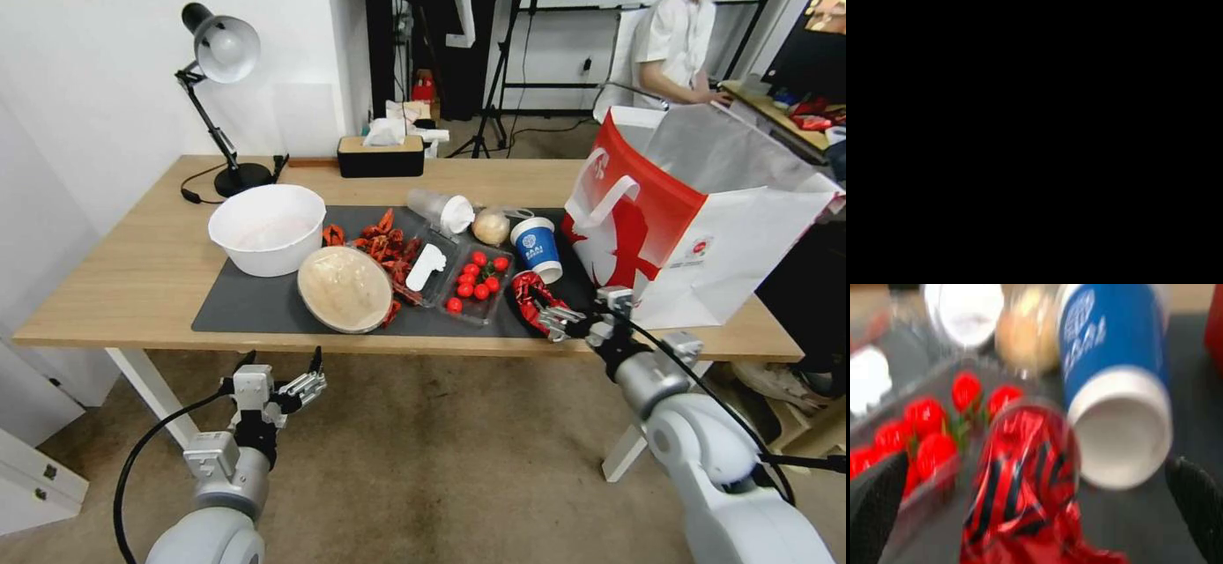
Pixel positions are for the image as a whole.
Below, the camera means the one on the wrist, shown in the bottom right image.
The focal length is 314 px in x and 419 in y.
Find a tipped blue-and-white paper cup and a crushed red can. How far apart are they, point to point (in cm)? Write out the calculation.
Tipped blue-and-white paper cup: pixel (1113, 376), depth ≈ 16.9 cm
Crushed red can: pixel (1033, 523), depth ≈ 14.2 cm
Difference across the image ≈ 7.1 cm
Depth difference = 16.9 - 14.2 = 2.7 cm
Total distance = √(difference across the image² + depth difference²) = √(7.1² + 2.7²) = 7.6 cm
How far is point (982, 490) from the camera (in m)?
0.155
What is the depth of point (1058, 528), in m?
0.131
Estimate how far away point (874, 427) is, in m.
0.246
